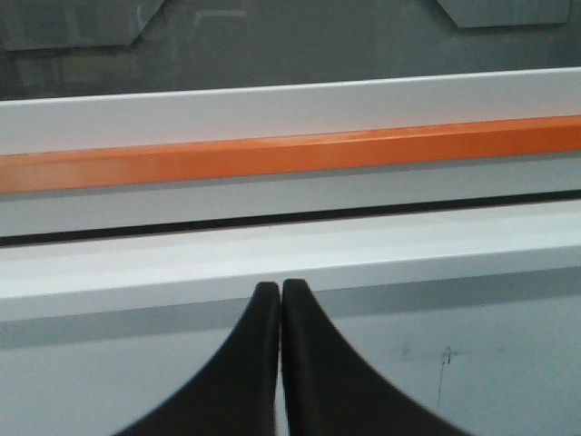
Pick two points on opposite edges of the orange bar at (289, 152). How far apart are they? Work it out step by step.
Physical size ≈ 2.6 cm
Edge pixels: (289, 136), (291, 171)
Apparent size = √((291 - 289)² + (171 - 136)²) = 35 px
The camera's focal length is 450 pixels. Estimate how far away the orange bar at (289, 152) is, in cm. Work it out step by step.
Distance from the camera = focal length × physical size / apparent size = 450 × 2.6 / 35 = 33.4 cm
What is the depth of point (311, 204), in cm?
35.0
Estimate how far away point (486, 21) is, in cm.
100.8
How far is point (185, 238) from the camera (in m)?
0.337
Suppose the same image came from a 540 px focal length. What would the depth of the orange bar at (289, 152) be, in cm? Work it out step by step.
Distance from the camera = focal length × physical size / apparent size = 540 × 2.6 / 35 = 40.1 cm
